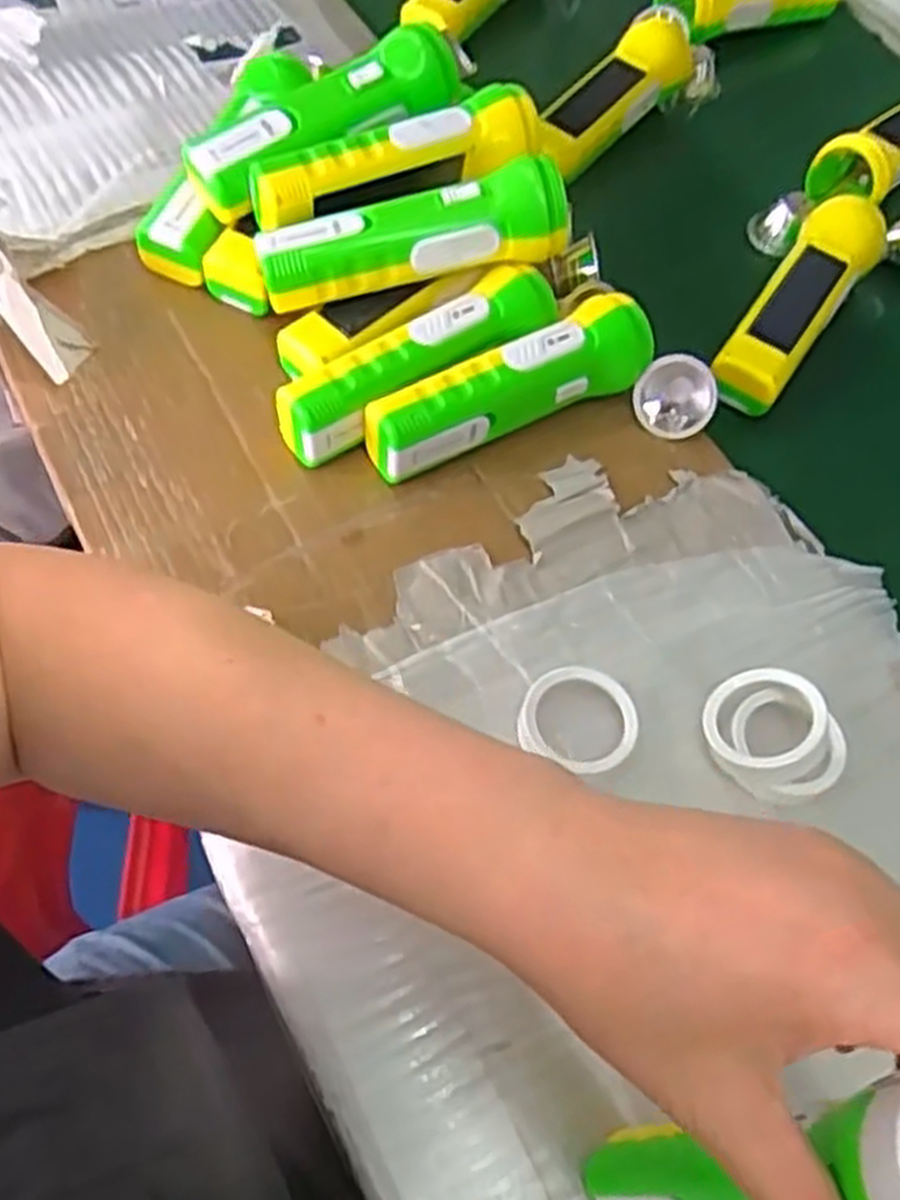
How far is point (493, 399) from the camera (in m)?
0.478
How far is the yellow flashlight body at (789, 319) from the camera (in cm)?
53.2
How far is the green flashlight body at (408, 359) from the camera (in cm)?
50.4
